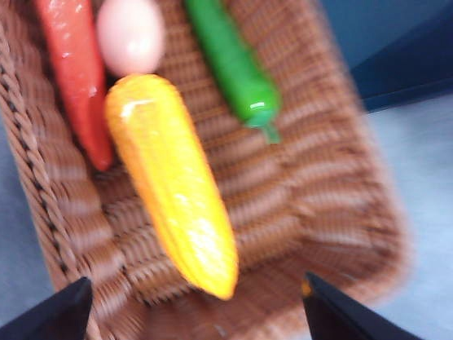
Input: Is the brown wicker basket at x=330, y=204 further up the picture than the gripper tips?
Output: Yes.
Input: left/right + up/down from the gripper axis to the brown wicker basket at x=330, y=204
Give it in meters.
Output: Go 0.088m to the right and 0.022m down.
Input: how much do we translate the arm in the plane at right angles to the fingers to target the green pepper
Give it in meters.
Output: About 0.025m to the right and 0.064m up.
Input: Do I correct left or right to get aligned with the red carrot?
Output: The red carrot? left.
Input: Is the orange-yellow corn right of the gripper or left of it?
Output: left
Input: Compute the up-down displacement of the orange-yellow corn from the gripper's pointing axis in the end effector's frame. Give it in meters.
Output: 0.004m up relative to the gripper axis.
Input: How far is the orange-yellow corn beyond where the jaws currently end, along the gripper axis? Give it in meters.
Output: 0.094m more.
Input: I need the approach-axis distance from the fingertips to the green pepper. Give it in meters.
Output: Estimated 0.157m.
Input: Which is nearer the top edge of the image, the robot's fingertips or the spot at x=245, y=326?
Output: The robot's fingertips are nearer the top of the image than the spot at x=245, y=326.
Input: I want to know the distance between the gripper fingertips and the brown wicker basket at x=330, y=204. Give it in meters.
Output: 0.156m.
